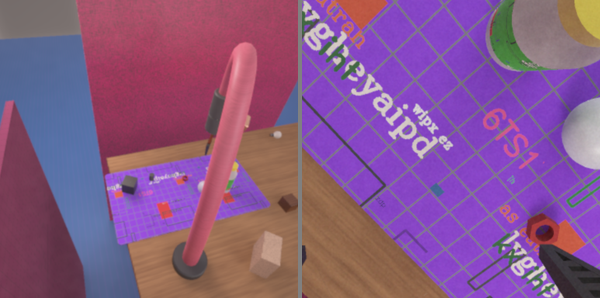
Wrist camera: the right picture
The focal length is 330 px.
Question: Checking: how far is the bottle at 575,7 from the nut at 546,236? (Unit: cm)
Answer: Around 18 cm

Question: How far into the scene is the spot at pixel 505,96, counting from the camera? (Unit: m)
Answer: Around 0.22 m

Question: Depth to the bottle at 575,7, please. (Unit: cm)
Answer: Around 10 cm

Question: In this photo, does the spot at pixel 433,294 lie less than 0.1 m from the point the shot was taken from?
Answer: No

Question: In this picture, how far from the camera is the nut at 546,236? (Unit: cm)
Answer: Around 24 cm

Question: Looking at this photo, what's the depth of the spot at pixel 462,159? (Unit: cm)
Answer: Around 23 cm

